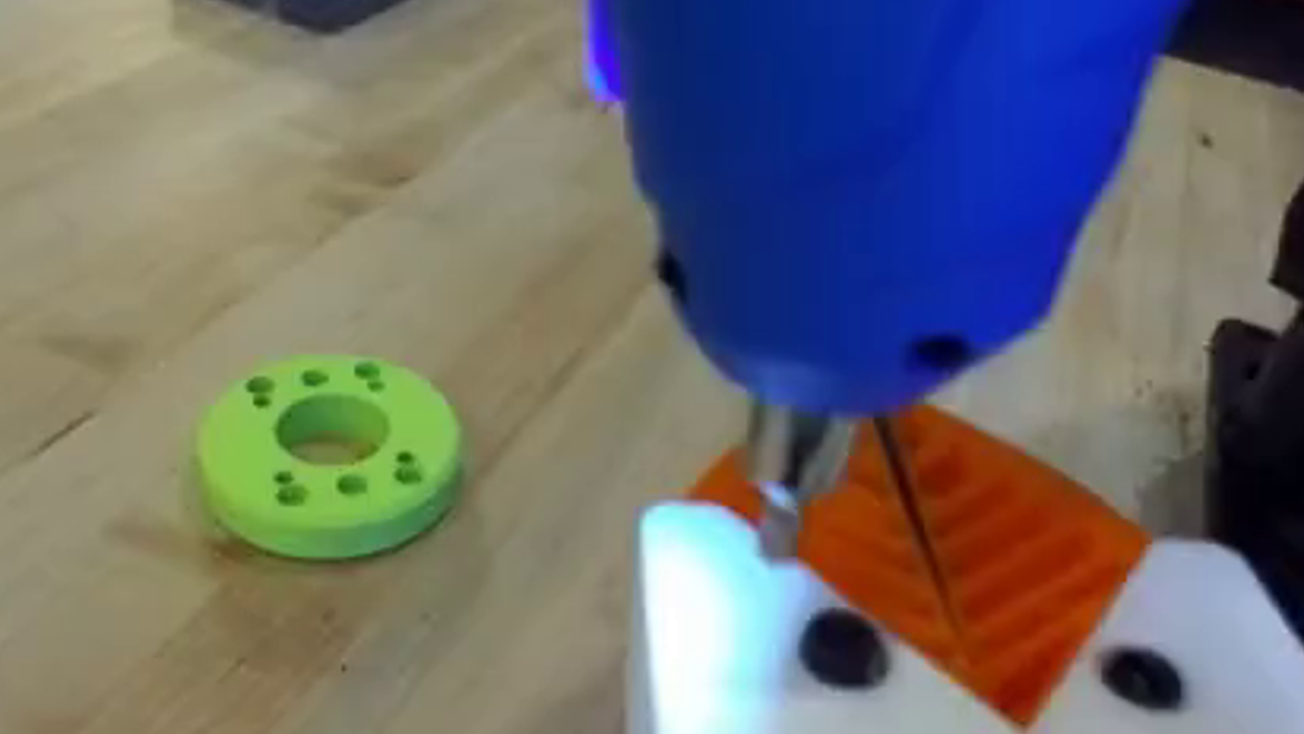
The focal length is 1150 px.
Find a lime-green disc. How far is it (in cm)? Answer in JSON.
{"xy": [330, 435], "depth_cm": 41.4}
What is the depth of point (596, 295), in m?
0.515
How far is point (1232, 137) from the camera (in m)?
0.752
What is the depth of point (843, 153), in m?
0.082
